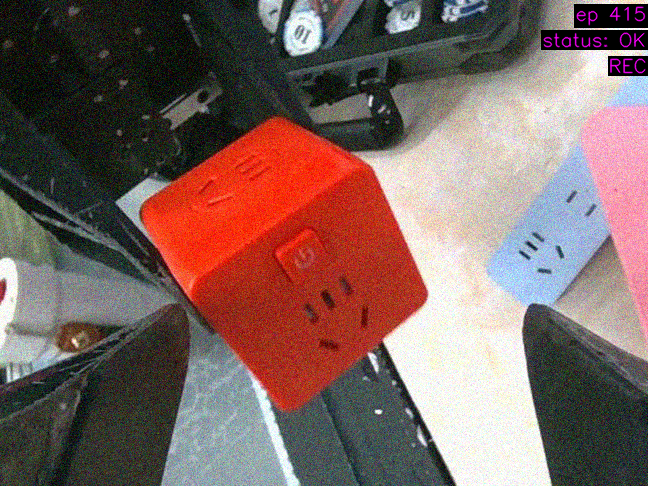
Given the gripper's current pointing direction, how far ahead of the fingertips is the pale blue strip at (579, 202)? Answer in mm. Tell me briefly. About 137 mm, forward only.
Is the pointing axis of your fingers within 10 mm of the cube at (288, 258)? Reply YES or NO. NO
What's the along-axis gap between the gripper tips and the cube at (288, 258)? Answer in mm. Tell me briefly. It's 11 mm.
